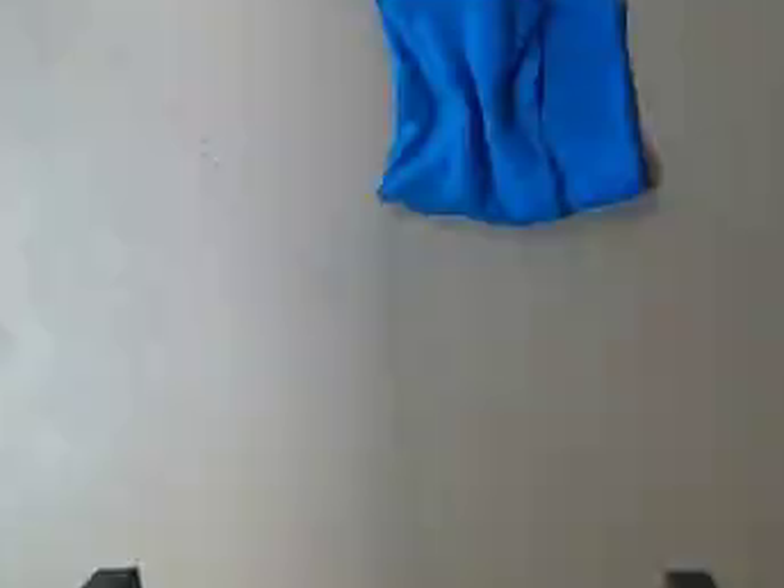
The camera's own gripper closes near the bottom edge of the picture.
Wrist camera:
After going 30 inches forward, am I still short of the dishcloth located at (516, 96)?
nope
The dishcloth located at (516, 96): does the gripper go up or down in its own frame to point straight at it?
up
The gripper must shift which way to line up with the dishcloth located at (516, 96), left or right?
right
